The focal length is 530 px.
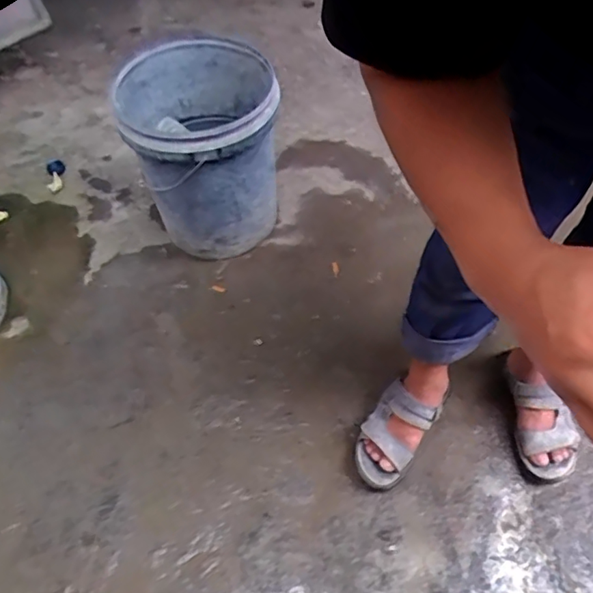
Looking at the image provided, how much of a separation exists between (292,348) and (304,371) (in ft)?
0.177

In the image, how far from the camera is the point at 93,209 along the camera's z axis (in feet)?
4.457

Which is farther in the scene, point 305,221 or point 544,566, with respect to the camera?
point 305,221

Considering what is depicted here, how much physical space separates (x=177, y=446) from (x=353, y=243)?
0.610m

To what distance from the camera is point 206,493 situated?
93.8 centimetres

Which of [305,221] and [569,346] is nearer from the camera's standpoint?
[569,346]

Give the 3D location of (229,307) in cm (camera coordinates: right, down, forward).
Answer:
(-14.6, 2.4, 115.9)

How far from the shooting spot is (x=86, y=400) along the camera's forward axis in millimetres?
1039

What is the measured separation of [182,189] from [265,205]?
0.706 ft

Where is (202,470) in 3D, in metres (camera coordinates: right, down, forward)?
(-0.170, 0.314, 0.964)

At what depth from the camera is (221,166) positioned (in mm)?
997

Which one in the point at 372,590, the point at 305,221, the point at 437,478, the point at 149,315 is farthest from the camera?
the point at 305,221

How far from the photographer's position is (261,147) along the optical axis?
1045mm

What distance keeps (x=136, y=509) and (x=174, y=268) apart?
0.554 meters

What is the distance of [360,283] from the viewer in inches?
47.40

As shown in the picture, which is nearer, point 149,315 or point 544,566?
point 544,566

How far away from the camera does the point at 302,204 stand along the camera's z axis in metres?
1.375

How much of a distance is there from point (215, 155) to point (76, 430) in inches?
22.78

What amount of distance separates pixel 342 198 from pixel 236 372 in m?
0.565

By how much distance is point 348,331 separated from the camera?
1.137 meters

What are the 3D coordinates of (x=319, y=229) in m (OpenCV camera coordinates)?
(0.055, -0.161, 1.289)

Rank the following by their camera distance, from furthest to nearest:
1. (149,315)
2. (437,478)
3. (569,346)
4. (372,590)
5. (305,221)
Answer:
1. (305,221)
2. (149,315)
3. (437,478)
4. (372,590)
5. (569,346)

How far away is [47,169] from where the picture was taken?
1.458 meters
